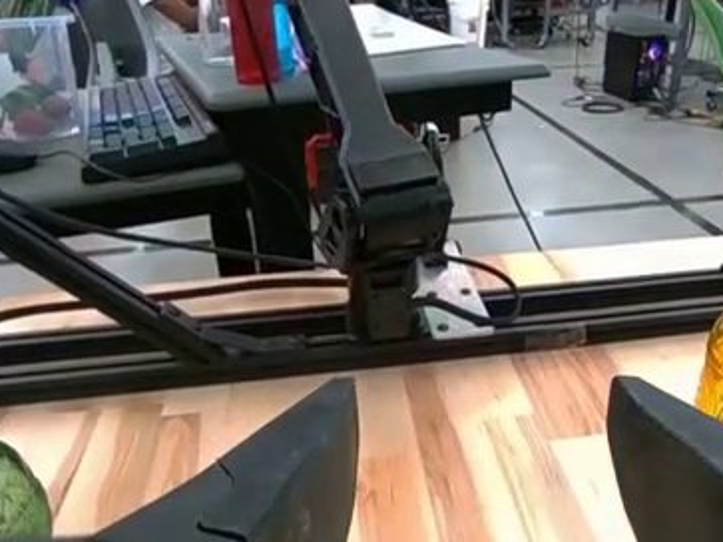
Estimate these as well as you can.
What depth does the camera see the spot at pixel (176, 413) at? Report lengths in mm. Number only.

482

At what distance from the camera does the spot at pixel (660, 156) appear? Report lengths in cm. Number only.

376.5

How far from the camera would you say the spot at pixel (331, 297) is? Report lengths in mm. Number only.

615

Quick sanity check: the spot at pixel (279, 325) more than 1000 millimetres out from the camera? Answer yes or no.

no

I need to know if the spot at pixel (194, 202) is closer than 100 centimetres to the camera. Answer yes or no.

yes

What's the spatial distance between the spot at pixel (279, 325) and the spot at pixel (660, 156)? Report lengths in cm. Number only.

379.4

